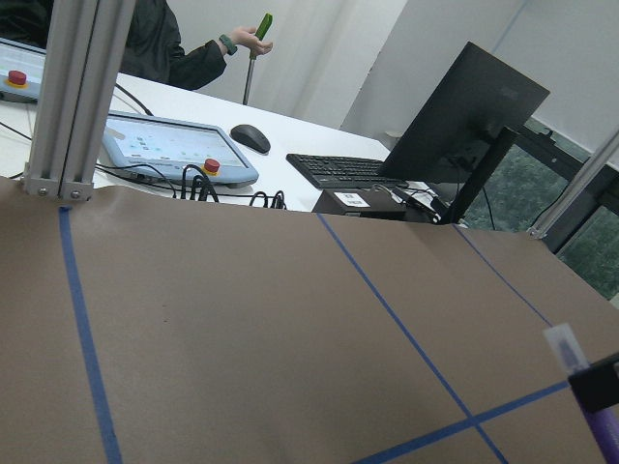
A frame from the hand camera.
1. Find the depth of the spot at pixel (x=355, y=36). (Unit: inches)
roughly 88.9 in
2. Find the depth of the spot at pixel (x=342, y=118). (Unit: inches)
roughly 93.5 in
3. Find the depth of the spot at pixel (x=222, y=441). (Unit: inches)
roughly 14.7 in
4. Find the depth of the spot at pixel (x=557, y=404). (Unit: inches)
roughly 25.5 in
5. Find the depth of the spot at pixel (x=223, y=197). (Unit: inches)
roughly 34.7 in
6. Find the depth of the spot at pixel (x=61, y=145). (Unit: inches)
roughly 18.5 in
